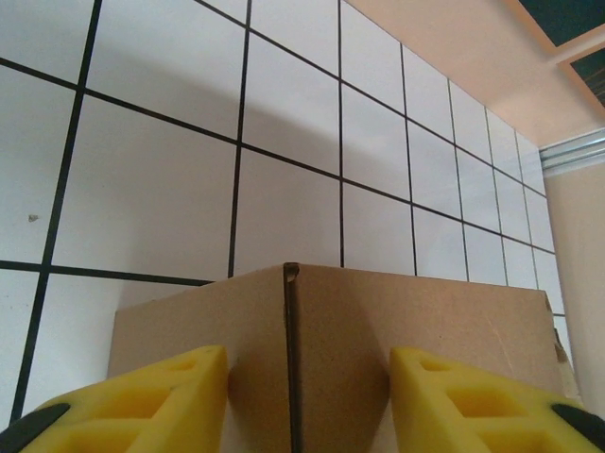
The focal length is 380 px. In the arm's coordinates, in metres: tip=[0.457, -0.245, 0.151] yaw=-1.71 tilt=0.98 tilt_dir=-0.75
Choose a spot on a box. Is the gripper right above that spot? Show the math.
Box: pixel (307, 332)
Going straight down, the gripper lands at: (306, 364)
Offset right in the image ≈ -0.011 m
Offset up in the image ≈ 0.008 m
Image right, in the arm's axes = (cos(yaw), sin(yaw)) = (cos(-1.71), sin(-1.71)) = (-0.139, -0.990)
Image up, in the arm's axes = (-sin(yaw), cos(yaw)) = (0.990, -0.139)
Move = offset right × image right + offset up × image up = -0.011 × (-0.139, -0.990) + 0.008 × (0.990, -0.139) = (0.009, 0.010) m
New position = tip + move = (0.457, -0.245) + (0.009, 0.010) = (0.466, -0.235) m
Distance to move = √(0.009² + 0.010²) = 0.013 m
Lined up (within 0.02 m)? 0.013 < 0.02, so yes
